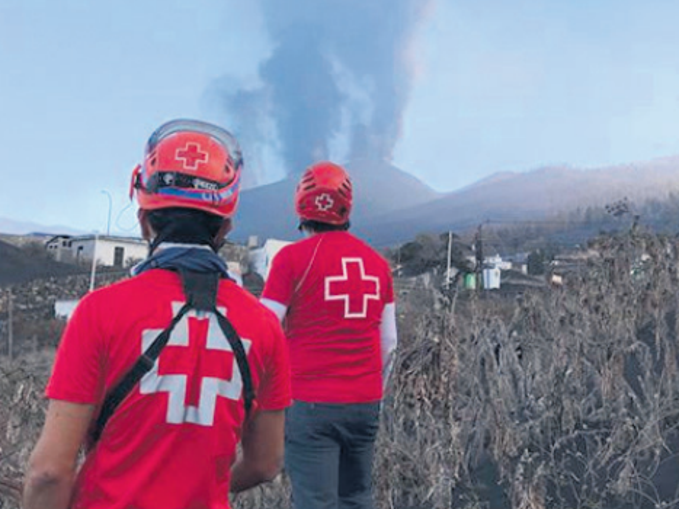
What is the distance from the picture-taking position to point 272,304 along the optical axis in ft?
12.9

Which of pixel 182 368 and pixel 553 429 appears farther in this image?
pixel 553 429

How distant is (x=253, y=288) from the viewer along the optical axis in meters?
34.0

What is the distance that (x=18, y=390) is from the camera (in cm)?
622

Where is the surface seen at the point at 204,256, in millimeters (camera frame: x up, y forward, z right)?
(-6, 2274, -305)

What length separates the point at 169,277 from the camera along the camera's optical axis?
2221 mm

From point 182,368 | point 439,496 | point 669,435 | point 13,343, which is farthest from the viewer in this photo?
point 13,343

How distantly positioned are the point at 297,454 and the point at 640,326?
635 centimetres

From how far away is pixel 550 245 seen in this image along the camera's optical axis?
132 feet

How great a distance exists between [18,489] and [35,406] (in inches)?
109

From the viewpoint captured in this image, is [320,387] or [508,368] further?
[508,368]

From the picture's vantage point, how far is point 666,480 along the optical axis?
553 centimetres

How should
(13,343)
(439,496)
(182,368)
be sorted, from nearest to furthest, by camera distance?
(182,368)
(439,496)
(13,343)

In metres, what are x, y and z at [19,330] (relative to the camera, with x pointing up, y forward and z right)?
(-2.13, 27.99, -8.88)

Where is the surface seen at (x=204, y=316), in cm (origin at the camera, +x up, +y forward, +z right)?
(-14, 221, -30)

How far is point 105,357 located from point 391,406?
10.2 ft

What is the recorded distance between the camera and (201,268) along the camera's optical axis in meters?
2.25

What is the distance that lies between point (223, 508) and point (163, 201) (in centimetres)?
71

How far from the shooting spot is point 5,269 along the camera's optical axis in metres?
38.7

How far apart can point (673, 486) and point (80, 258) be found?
3992 cm

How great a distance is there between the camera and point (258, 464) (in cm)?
249

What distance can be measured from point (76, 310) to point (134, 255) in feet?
133
